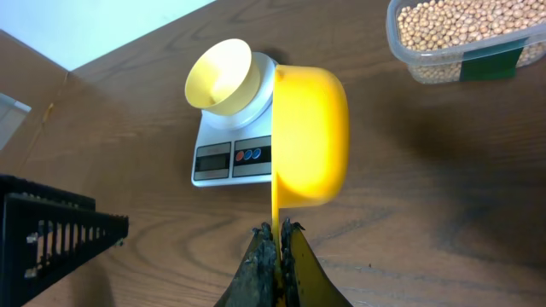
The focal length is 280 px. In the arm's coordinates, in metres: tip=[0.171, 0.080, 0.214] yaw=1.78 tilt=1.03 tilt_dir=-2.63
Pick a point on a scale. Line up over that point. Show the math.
Scale: at (232, 153)
Spot straight below the gripper: (374, 292)
Offset right in the image ≈ -0.163 m
Offset up in the image ≈ 0.184 m
Image right, in the arm's axes = (cos(yaw), sin(yaw)) = (cos(1.78), sin(1.78)) = (-0.208, 0.978)
Image up, in the arm's axes = (-sin(yaw), cos(yaw)) = (-0.978, -0.208)
Move = offset right * image right + offset up * image up = -0.163 * (-0.208, 0.978) + 0.184 * (-0.978, -0.208) = (-0.146, -0.198) m
Goal = tip + move = (0.171, 0.080) + (-0.146, -0.198) = (0.025, -0.118) m
Length of the move = sqrt((-0.146)^2 + (-0.198)^2) = 0.246 m
Already lined up (within 0.02 m)? 0.246 >= 0.02, so no
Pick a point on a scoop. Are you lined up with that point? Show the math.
Scoop: at (310, 116)
Spot straight below the gripper: (374, 292)
Offset right in the image ≈ 0.021 m (measured in the arm's xy plane; from this camera angle, the point appears left of the landing spot)
Offset up in the image ≈ 0.043 m
Image right, in the arm's axes = (cos(yaw), sin(yaw)) = (cos(1.78), sin(1.78)) = (-0.208, 0.978)
Image up, in the arm's axes = (-sin(yaw), cos(yaw)) = (-0.978, -0.208)
Move = offset right * image right + offset up * image up = 0.021 * (-0.208, 0.978) + 0.043 * (-0.978, -0.208) = (-0.046, 0.012) m
Goal = tip + move = (0.171, 0.080) + (-0.046, 0.012) = (0.125, 0.092) m
Length of the move = sqrt((-0.046)^2 + 0.012^2) = 0.048 m
Lined up (within 0.02 m)? 0.048 >= 0.02, so no
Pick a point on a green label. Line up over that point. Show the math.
Green label: at (490, 67)
Spot straight below the gripper: (374, 292)
Offset right in the image ≈ 0.153 m
Offset up in the image ≈ 0.197 m
Image right, in the arm's axes = (cos(yaw), sin(yaw)) = (cos(1.78), sin(1.78)) = (-0.208, 0.978)
Image up, in the arm's axes = (-sin(yaw), cos(yaw)) = (-0.978, -0.208)
Move = offset right * image right + offset up * image up = 0.153 * (-0.208, 0.978) + 0.197 * (-0.978, -0.208) = (-0.224, 0.109) m
Goal = tip + move = (0.171, 0.080) + (-0.224, 0.109) = (-0.053, 0.189) m
Length of the move = sqrt((-0.224)^2 + 0.109^2) = 0.249 m
Already lined up (within 0.02 m)? 0.249 >= 0.02, so no
